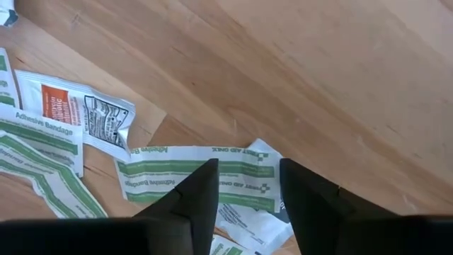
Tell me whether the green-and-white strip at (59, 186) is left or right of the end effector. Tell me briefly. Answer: Easy: left.
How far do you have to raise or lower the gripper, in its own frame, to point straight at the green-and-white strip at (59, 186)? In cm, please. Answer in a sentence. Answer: You'd move 2.1cm down.
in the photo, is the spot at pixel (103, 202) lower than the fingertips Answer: Yes.
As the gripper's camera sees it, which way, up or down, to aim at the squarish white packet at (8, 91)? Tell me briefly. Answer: Needs to go up.
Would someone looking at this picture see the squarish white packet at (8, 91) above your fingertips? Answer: Yes.
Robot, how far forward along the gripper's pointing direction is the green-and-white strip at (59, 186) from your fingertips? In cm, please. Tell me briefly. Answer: The green-and-white strip at (59, 186): 1.5cm.
